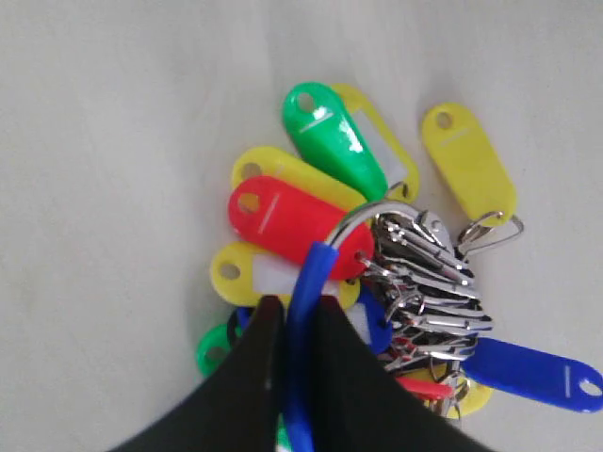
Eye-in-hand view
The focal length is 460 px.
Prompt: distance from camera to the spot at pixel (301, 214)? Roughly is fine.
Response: Roughly 14 cm.

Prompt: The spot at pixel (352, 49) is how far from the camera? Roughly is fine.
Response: Roughly 16 cm.

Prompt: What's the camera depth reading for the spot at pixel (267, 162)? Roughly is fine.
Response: Roughly 14 cm.

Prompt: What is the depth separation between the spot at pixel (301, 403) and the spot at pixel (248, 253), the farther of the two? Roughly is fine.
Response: Roughly 4 cm.

